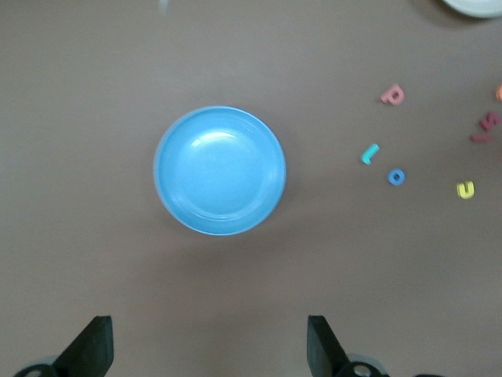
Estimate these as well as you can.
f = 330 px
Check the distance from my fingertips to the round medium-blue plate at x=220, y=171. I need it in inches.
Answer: 14.6
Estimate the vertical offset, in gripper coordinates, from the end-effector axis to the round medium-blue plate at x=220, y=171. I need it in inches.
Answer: 2.8 up
